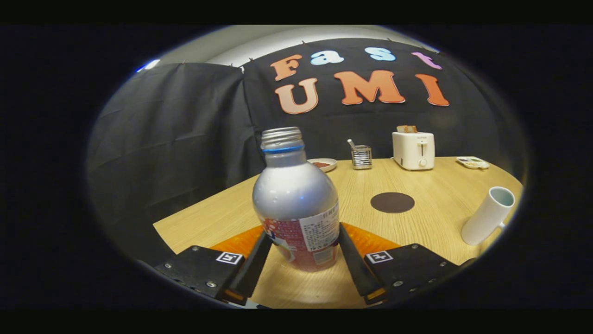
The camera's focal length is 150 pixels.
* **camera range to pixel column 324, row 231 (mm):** 110
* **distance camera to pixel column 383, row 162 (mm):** 622
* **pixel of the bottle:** column 296, row 199
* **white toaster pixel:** column 413, row 149
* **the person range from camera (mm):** no person visible
